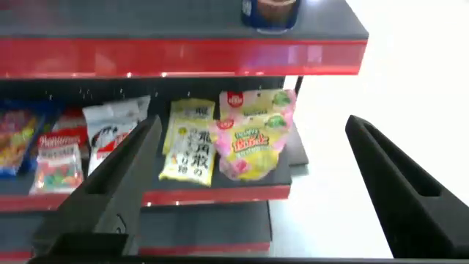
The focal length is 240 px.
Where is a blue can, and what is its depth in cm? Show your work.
Position in the image: (269, 15)
Edges: (242, 16), (297, 16)
Span in pixels = 297 - 242 = 55 px
Actual span ≈ 5.8 cm
Distance from the camera = focal length × actual span / span in pixels = 240 × 5.8 / 55 = 25.3 cm
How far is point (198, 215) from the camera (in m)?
1.016
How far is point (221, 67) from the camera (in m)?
0.270
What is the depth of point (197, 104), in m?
0.739
